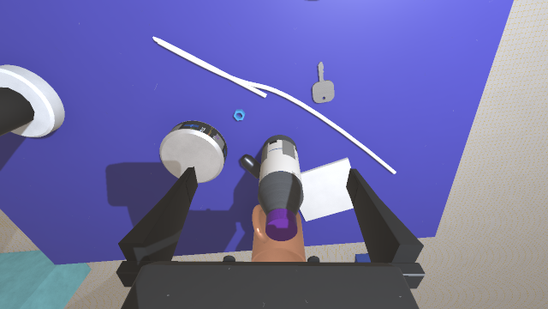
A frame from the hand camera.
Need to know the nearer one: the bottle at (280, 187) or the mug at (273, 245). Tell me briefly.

It's the bottle.

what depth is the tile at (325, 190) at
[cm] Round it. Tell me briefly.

The depth is 38 cm.

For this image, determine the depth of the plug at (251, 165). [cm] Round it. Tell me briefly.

Its depth is about 34 cm.

